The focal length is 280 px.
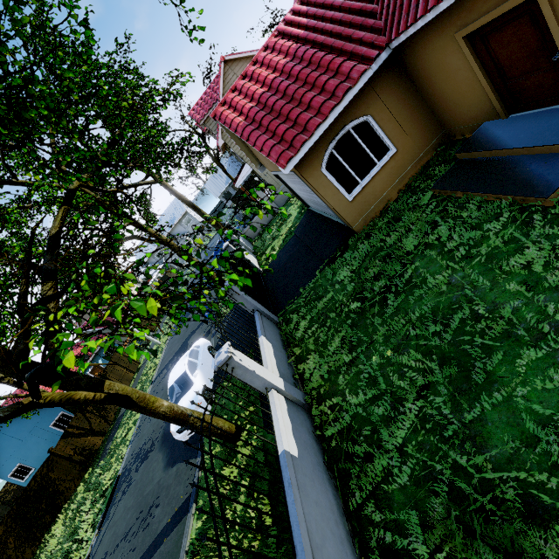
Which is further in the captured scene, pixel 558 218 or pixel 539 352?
pixel 558 218

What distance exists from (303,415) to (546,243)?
5.33 m

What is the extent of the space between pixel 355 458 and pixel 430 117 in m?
9.14

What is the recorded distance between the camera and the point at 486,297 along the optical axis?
4742 mm

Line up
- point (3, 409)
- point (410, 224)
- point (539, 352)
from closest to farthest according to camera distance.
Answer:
1. point (539, 352)
2. point (3, 409)
3. point (410, 224)

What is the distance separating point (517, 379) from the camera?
3559 mm

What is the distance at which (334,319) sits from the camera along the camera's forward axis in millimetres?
7684

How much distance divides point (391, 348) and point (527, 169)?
4.34 meters

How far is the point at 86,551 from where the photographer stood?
1096 centimetres

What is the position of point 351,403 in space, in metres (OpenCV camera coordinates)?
(1.48, 2.53, 5.72)

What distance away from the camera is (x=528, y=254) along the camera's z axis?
4.44 meters

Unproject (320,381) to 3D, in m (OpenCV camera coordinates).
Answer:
(0.94, 2.30, 6.33)

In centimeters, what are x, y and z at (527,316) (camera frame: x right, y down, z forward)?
(350, 52, 394)

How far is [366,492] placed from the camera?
4484 millimetres

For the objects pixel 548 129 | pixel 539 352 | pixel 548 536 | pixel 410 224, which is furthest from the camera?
pixel 410 224

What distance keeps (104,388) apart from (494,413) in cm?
711

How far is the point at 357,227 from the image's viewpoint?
29.8 ft

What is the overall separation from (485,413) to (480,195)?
4.52m

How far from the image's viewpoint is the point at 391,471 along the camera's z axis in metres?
4.43

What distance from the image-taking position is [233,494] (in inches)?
263

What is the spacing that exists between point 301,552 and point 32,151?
7563mm

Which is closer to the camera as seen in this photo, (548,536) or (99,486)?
(548,536)

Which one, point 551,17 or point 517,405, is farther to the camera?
point 551,17
